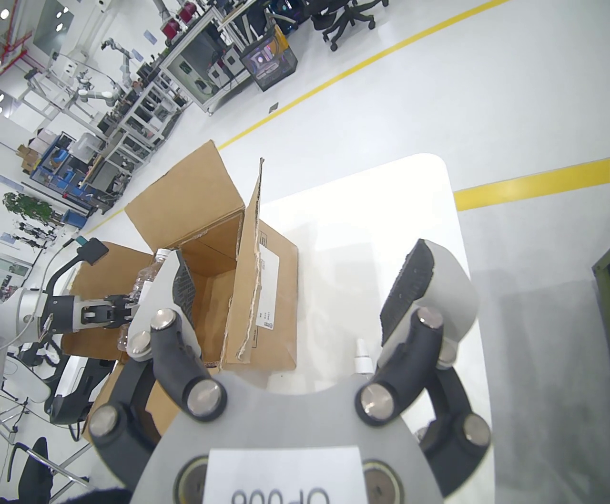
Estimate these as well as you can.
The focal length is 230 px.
Input: The box at (x=274, y=296) or pixel (x=384, y=27), farther from camera?
Output: pixel (x=384, y=27)
Input: How far is pixel (x=509, y=386) from where the picture was taken? Answer in meters.
Output: 0.61 m
Input: what is distance of pixel (x=279, y=155) to the camera
Answer in meters.
Output: 1.85 m
